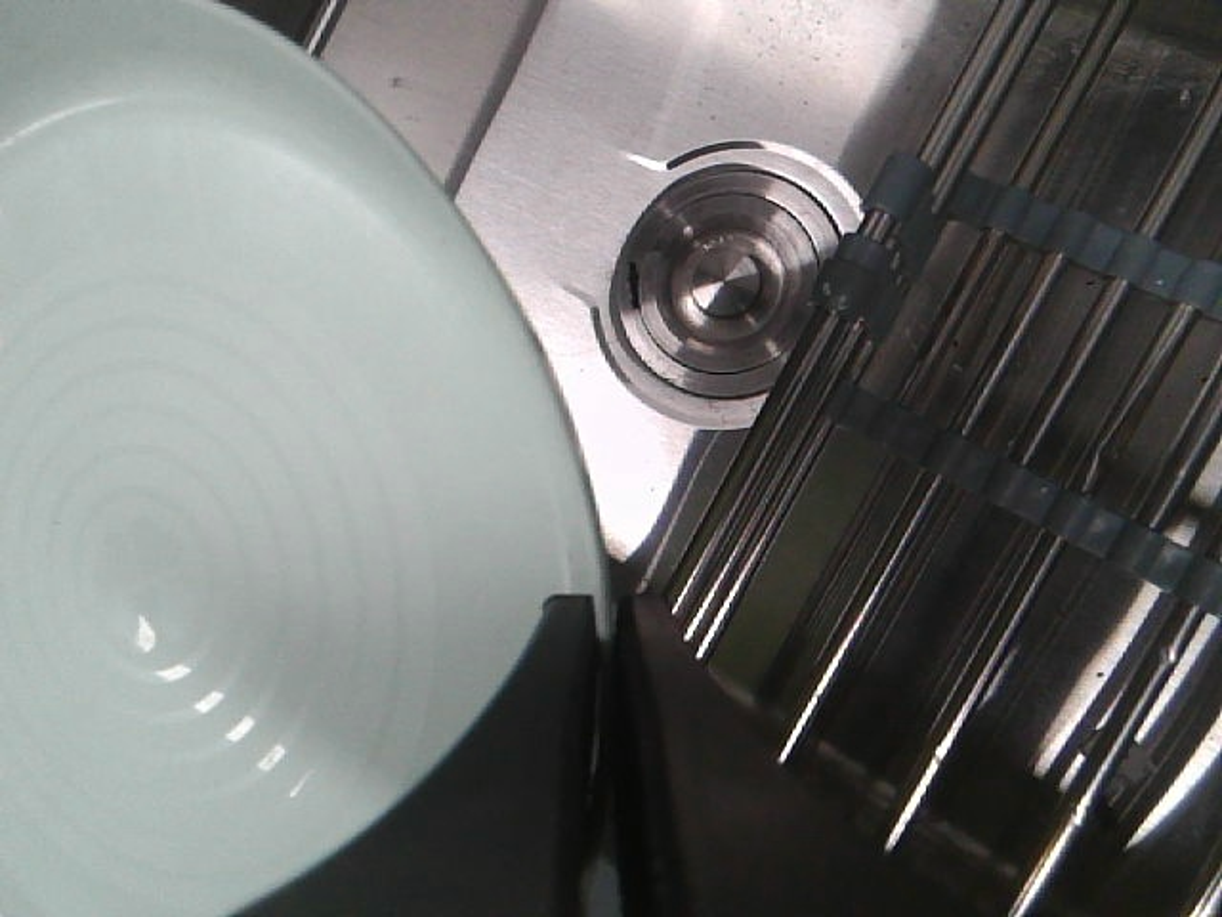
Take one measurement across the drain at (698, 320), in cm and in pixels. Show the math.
Actual span ~ 13.1 cm
Opposite edges: (659, 409), (766, 168)
Span in pixels = sqrt((766 - 659)**2 + (409 - 168)**2) = 264 px
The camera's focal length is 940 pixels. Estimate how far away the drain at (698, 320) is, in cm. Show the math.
Distance = focal length * actual span / span in pixels = 940 * 13.1 / 264 = 46.6 cm
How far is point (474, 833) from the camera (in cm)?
6.7
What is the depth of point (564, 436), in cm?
12.8
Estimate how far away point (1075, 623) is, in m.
0.381
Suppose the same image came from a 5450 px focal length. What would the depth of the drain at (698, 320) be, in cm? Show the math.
Distance = focal length * actual span / span in pixels = 5450 * 13.1 / 264 = 270.4 cm
